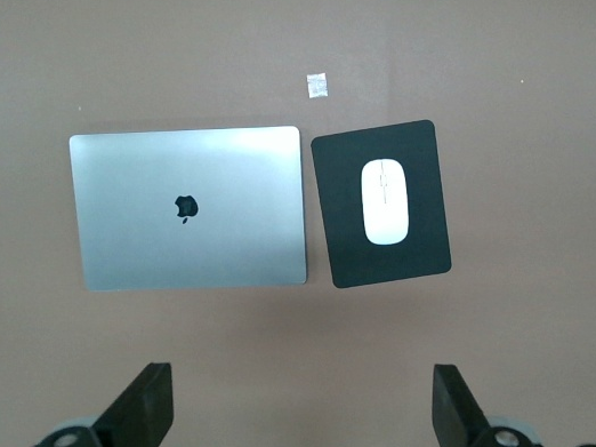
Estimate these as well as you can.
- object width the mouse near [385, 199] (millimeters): 59
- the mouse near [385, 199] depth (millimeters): 592
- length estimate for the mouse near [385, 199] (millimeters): 114
